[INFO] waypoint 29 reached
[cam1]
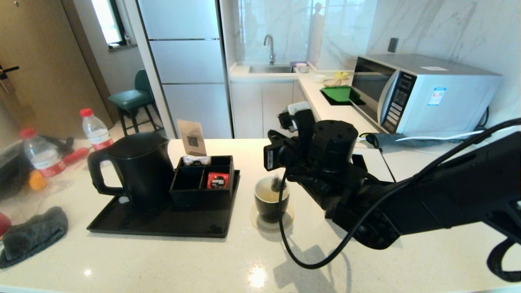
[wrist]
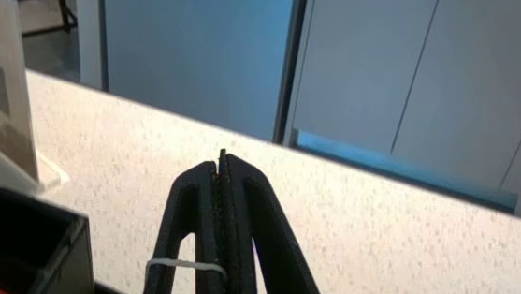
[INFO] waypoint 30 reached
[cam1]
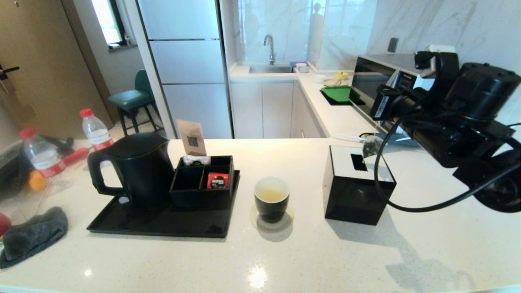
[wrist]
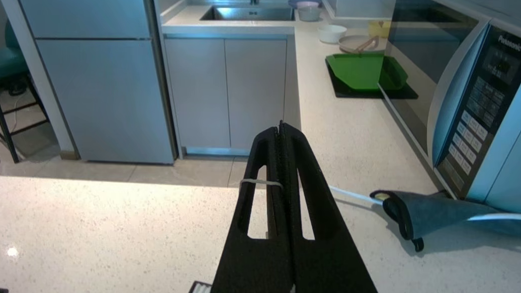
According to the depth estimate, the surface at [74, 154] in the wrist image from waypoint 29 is 0.51 meters from the camera.
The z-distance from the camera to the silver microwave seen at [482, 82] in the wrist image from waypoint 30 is 0.44 meters.
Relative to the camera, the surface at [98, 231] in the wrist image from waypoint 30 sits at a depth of 0.49 meters.
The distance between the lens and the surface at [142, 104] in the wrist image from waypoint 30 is 1.58 meters.
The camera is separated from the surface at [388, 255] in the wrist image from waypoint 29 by 0.45 meters.
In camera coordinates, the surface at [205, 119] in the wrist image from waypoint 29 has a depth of 1.77 meters.
